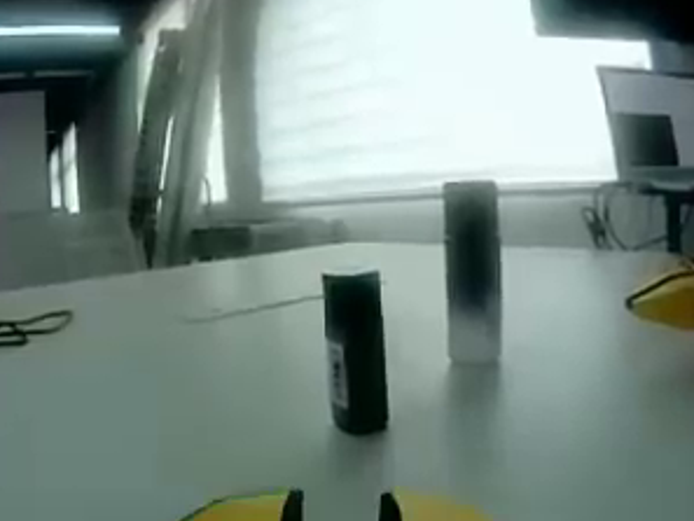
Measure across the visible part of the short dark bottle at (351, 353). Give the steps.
Actual size ≈ 2.7 cm
Opposite edges: (328, 355), (384, 352)
Apparent size = √((384 - 328)² + (355 - 352)²) = 56 px
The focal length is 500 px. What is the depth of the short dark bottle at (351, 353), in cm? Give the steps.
Depth = focal length · actual size / apparent size = 500 · 2.7 / 56 = 24.1 cm
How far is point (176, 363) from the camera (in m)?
0.379
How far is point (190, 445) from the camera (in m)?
0.237
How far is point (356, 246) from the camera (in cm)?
131.4
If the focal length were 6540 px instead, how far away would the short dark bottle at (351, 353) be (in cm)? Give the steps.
Depth = focal length · actual size / apparent size = 6540 · 2.7 / 56 = 315.3 cm
